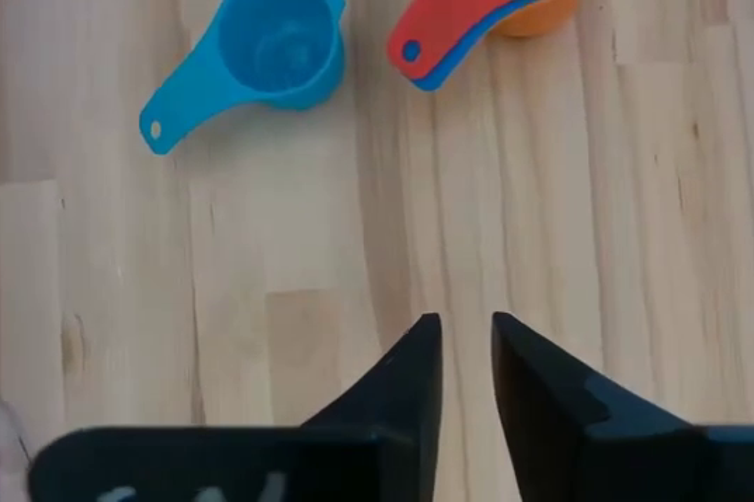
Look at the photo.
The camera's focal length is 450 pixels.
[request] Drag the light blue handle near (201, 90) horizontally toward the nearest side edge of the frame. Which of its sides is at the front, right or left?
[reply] Left
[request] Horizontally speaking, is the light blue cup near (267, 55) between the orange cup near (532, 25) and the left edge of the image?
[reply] Yes
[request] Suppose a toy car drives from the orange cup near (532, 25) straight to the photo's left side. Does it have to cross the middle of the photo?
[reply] Yes
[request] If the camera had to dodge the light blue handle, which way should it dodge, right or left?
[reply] Right
